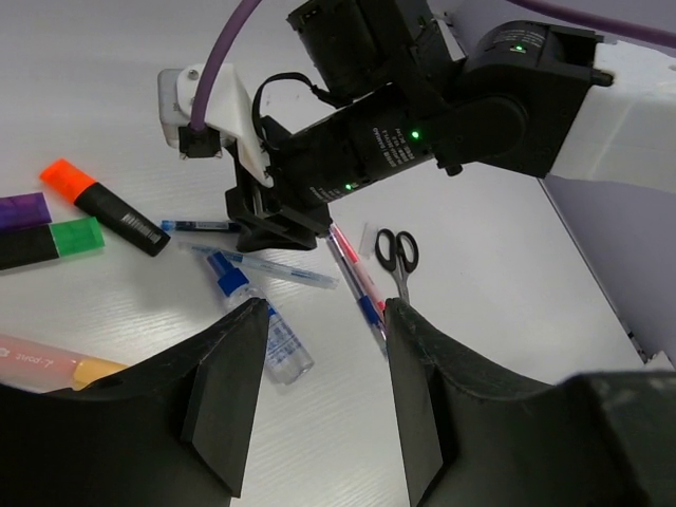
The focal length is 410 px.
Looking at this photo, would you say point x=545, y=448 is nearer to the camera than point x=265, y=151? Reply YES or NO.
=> YES.
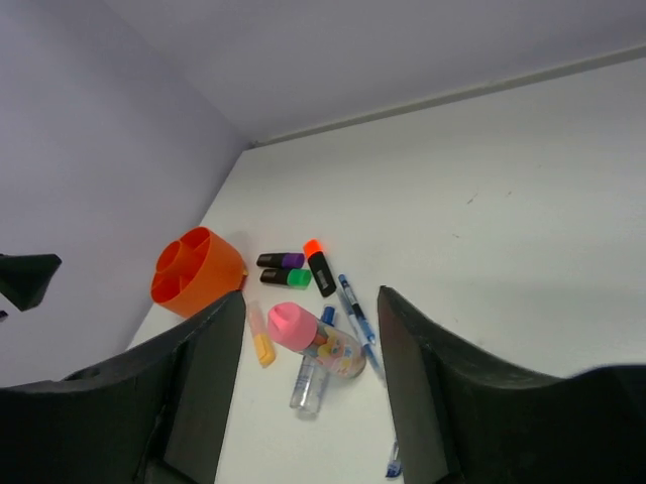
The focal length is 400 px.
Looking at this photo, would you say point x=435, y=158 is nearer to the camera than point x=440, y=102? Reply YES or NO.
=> YES.
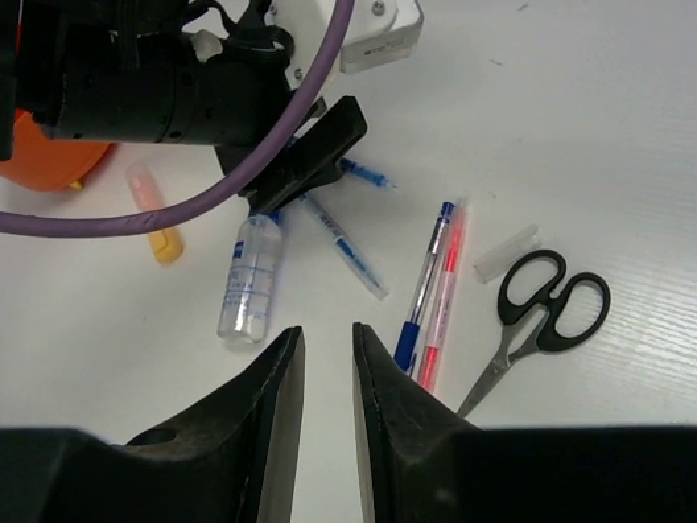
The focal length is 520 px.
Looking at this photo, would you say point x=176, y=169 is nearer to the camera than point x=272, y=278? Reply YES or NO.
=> NO.
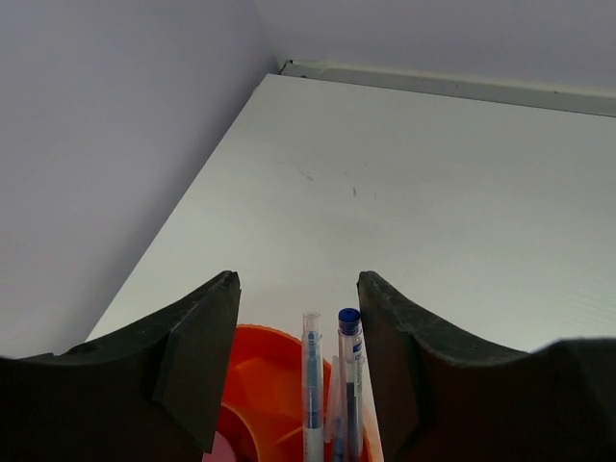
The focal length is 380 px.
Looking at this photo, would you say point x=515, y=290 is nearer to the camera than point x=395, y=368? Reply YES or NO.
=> NO.
